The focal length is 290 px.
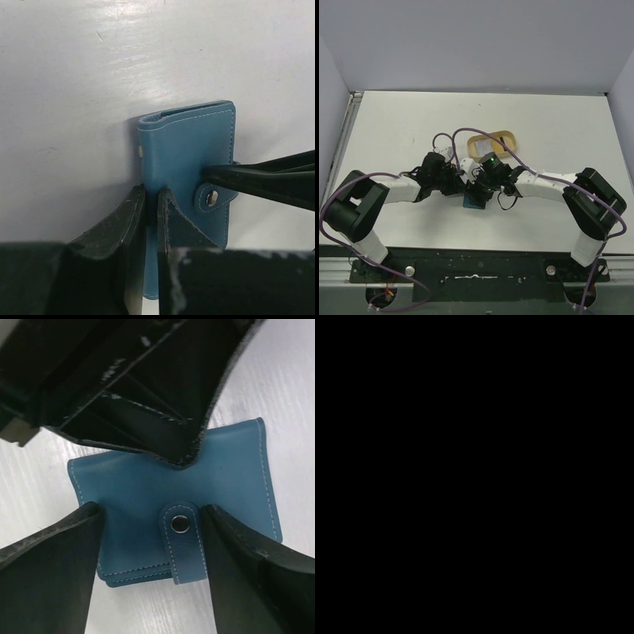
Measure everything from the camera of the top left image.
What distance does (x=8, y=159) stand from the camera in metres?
0.112

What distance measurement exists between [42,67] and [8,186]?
4.9cm

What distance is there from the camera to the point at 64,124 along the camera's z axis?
122mm

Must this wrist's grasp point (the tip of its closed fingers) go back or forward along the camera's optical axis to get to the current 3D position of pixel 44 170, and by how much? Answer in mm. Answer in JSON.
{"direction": "back", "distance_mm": 28}

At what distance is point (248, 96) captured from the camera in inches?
7.87

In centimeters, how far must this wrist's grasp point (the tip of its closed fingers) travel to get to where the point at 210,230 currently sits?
6.1

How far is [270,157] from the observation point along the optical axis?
0.241m

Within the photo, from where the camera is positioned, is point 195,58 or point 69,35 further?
point 195,58

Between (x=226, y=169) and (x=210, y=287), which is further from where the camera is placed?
(x=226, y=169)

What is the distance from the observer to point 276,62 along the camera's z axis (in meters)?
0.211

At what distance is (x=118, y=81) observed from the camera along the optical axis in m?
0.133

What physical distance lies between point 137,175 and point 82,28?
75 mm

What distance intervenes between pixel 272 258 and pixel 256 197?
223mm

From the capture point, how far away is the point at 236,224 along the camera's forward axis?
23.2 centimetres

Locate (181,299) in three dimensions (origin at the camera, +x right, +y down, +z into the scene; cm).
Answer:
(0.3, 1.5, 3.0)

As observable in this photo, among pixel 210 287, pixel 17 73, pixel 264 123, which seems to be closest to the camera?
pixel 210 287

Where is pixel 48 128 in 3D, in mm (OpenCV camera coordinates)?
(-45, -12, 118)

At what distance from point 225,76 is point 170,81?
0.046m

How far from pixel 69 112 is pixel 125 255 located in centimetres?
7.7

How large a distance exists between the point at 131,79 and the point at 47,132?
47mm

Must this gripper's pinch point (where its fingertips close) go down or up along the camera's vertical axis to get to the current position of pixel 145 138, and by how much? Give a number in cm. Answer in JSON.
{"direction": "up", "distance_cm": 2.8}

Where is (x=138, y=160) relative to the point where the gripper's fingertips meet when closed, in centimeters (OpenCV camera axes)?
(-0.9, -1.7, 0.3)

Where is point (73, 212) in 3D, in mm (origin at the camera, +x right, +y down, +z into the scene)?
(-40, 26, 135)

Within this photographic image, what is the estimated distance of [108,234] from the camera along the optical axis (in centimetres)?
8.4

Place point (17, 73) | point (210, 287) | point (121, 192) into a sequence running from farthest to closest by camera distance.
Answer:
point (121, 192)
point (17, 73)
point (210, 287)

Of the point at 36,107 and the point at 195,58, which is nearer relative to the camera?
the point at 36,107

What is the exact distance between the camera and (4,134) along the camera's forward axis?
10.8 centimetres
